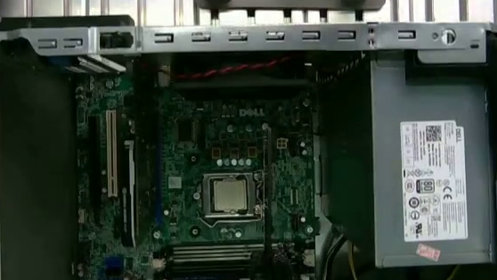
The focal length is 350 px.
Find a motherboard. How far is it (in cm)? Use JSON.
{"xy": [183, 177], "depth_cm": 36.5}
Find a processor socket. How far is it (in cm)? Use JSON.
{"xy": [229, 193], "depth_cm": 36.2}
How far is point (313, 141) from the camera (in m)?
0.372
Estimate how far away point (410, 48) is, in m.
0.218
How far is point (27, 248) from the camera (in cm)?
25.1
